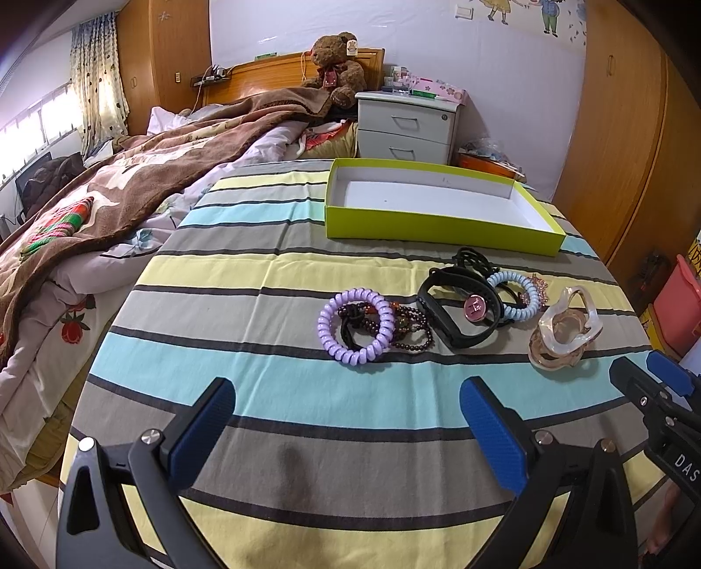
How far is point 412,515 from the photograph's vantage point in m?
0.103

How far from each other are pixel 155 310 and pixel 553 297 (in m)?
0.371

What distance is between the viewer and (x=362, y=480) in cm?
11.8

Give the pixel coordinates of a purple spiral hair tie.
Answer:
(355,324)

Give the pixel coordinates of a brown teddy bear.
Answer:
(338,66)

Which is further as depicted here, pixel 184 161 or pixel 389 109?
pixel 389 109

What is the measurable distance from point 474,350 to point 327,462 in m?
0.122

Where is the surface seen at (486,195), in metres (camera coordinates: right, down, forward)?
(0.212, -0.160, 0.346)

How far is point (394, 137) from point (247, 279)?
3.277 ft

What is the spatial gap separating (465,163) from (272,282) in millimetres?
1232

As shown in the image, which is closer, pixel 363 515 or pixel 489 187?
pixel 363 515

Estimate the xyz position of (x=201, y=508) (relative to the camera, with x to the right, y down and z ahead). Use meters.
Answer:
(-0.079, 0.114, 0.098)

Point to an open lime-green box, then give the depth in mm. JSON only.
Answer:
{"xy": [438, 223], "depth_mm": 237}

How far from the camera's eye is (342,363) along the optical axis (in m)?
0.167

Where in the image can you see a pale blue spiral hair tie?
(515,296)

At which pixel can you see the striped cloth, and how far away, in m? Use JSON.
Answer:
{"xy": [281, 394], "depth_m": 0.152}

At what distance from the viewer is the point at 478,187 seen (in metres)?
0.345

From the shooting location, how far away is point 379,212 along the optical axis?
9.06 inches

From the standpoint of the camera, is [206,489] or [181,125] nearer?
[206,489]

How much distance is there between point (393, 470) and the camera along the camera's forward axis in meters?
0.122

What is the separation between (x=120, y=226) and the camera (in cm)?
39.5

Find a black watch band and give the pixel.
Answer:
[456, 307]

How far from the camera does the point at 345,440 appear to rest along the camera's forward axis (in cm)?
13.4
